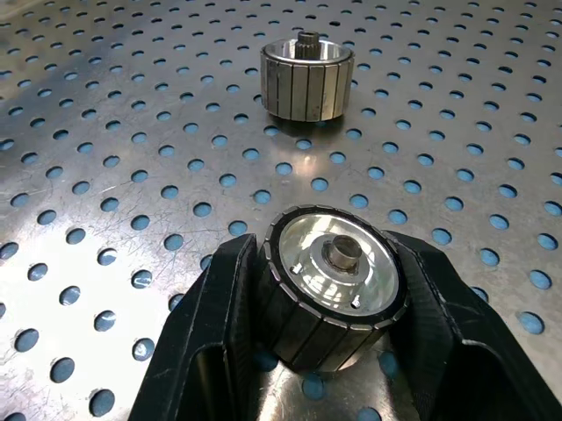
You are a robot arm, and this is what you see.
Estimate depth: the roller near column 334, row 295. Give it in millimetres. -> I'd say 76 millimetres.
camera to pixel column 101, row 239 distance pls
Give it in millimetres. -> Somewhere near 116 millimetres.
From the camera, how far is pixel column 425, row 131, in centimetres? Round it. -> Depth: 15 centimetres.
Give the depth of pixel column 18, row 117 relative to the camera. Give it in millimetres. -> The camera is 156 millimetres from pixel column 18, row 117.
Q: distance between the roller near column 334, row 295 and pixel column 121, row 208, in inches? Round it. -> About 3 inches, straight-line.
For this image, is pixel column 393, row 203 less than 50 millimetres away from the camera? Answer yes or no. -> no
